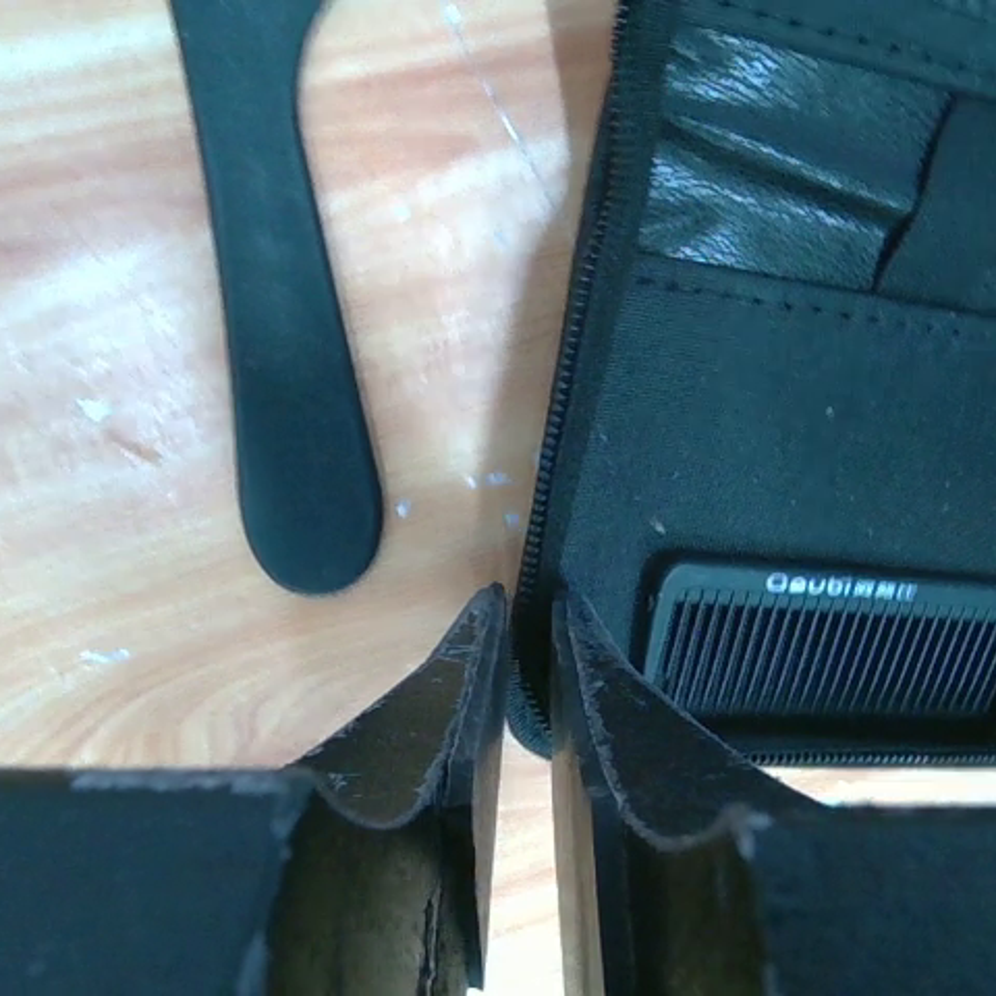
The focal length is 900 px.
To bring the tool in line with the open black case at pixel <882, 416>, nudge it right.
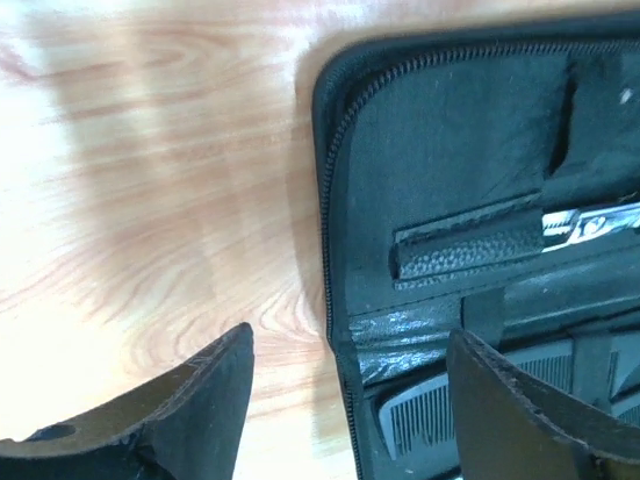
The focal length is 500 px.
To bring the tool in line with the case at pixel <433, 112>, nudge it right.
